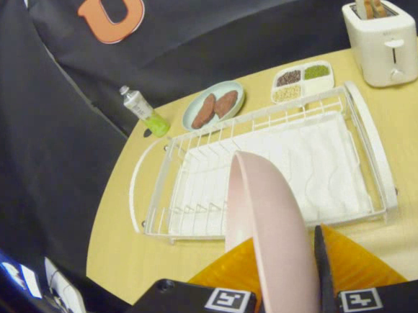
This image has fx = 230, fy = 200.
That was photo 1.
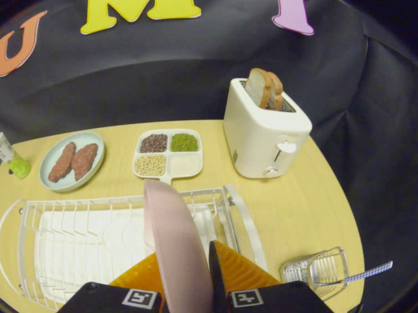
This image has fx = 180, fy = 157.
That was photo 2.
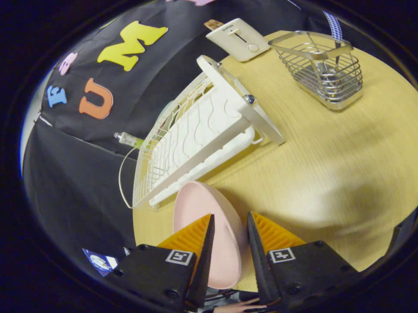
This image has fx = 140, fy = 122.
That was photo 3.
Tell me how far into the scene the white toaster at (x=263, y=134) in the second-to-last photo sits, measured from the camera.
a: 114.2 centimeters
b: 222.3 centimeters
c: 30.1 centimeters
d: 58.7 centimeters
c

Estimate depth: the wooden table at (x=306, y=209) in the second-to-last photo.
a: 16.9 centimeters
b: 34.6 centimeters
b

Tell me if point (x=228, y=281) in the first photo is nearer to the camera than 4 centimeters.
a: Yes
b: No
b

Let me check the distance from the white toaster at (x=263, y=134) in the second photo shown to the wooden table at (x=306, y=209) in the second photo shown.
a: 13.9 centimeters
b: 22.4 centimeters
b

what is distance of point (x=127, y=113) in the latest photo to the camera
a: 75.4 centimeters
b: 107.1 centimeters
a

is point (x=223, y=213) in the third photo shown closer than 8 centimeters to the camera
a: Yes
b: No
b

